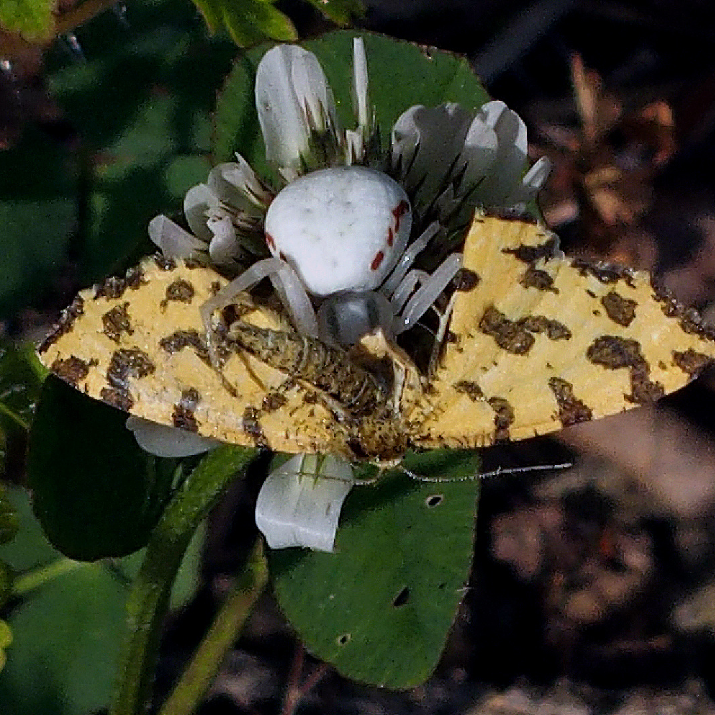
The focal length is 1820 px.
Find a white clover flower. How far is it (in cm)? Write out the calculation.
Location: (342, 239)
Edges: (256, 521), (415, 106)
Apparent span = sqrt((415 - 256)^2 + (521 - 106)^2) = 444 px
Actual span ≈ 1.7 cm
Depth = focal length * actual span / apparent span = 1820 * 1.7 / 444 = 7.0 cm
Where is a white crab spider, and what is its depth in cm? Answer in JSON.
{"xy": [344, 258], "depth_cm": 6.6}
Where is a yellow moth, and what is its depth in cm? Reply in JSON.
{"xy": [376, 390], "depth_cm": 6.6}
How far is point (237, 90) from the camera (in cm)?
7.7
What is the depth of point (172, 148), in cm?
8.9
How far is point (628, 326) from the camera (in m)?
0.065
